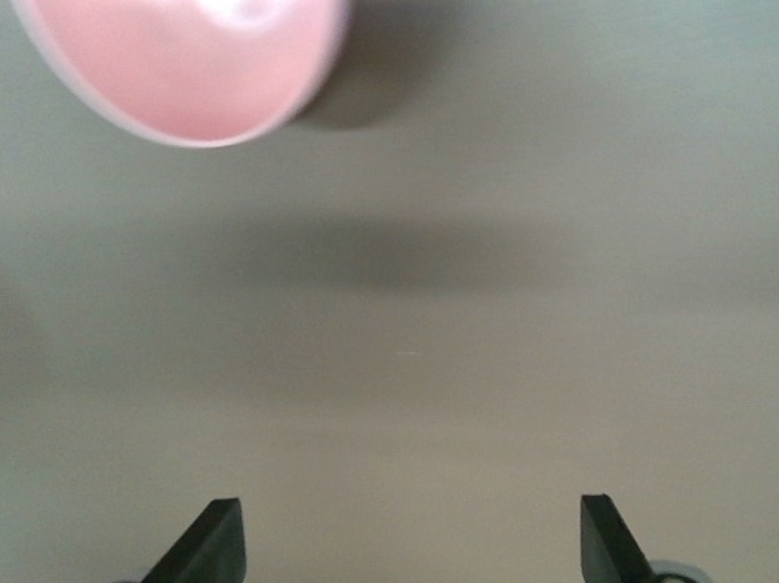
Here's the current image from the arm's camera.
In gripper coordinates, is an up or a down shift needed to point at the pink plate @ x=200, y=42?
up
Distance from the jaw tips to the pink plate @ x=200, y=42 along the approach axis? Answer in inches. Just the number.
5.5
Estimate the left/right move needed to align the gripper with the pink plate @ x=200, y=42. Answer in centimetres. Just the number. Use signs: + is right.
-11.3
